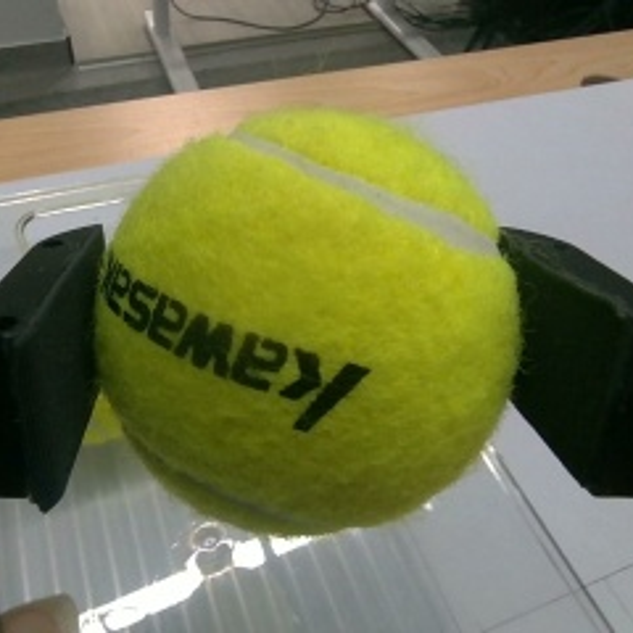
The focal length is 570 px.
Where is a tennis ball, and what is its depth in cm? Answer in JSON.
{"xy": [309, 336], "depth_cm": 7.9}
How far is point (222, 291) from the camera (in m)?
0.081
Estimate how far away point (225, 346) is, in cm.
8.1
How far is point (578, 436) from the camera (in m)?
0.086
